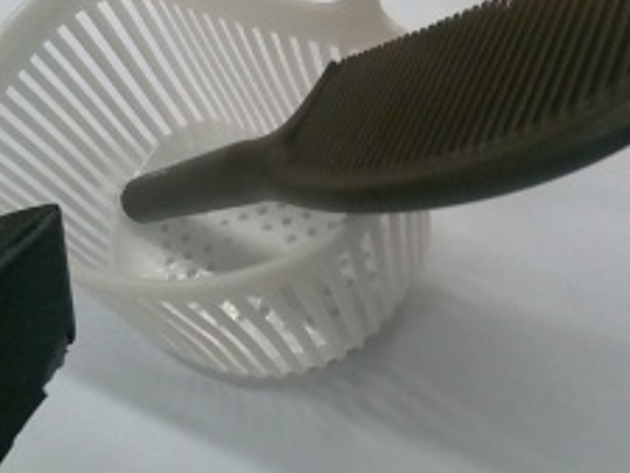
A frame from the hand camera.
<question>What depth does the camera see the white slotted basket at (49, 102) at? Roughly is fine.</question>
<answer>21cm.</answer>
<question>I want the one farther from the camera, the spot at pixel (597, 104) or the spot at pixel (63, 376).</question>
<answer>The spot at pixel (63, 376).</answer>
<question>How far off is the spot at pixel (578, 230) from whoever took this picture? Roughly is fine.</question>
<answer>21cm.</answer>
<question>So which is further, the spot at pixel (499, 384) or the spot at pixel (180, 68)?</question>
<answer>The spot at pixel (180, 68).</answer>
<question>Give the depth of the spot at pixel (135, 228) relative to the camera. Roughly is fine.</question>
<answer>25cm.</answer>
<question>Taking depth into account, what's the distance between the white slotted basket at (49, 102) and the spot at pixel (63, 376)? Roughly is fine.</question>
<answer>10cm.</answer>
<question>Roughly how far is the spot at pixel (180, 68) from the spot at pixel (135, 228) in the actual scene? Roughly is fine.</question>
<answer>7cm.</answer>
